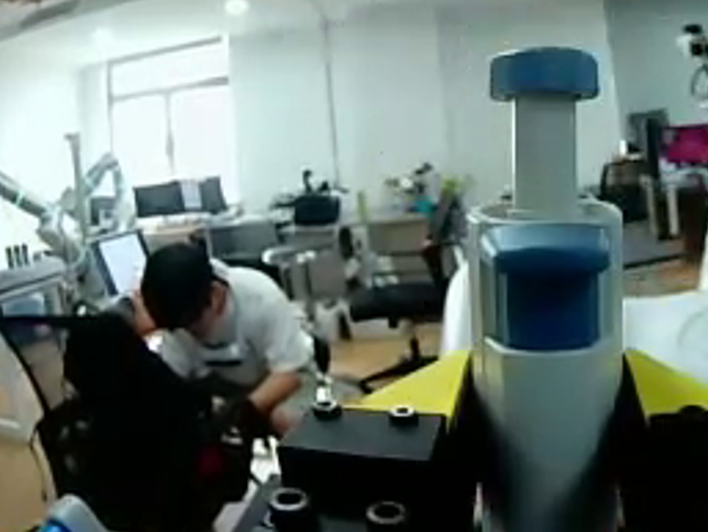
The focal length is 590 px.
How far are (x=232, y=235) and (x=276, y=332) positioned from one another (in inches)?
147.95

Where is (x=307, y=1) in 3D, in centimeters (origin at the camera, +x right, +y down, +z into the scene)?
(-47.9, -211.9, 450.6)

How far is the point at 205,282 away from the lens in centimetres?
158.8

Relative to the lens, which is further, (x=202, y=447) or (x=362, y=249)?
(x=362, y=249)

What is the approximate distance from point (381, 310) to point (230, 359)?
41.64 inches

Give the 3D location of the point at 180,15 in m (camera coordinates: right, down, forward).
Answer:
(-1.568, -1.943, 4.460)

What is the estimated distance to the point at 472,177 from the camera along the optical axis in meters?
5.126

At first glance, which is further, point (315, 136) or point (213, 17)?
point (315, 136)

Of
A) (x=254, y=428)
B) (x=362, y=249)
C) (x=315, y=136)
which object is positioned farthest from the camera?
(x=315, y=136)

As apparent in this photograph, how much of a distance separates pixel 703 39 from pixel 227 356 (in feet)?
6.885

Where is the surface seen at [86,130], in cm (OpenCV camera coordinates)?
(-302.4, -124.9, 587.9)

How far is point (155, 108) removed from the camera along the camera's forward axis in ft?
18.798

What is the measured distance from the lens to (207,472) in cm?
127.2

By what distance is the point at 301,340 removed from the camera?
5.992 feet

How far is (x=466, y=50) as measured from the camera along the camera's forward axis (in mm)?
4967

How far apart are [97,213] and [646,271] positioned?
5.440 metres

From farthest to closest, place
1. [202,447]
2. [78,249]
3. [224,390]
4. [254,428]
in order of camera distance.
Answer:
[78,249] → [224,390] → [254,428] → [202,447]

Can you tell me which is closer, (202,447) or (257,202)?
(202,447)

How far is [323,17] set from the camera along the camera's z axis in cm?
509.1

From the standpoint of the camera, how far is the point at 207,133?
5637 millimetres

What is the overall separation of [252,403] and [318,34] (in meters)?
4.462

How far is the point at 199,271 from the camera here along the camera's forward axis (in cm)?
157.2

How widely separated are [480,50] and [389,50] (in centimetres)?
84.2
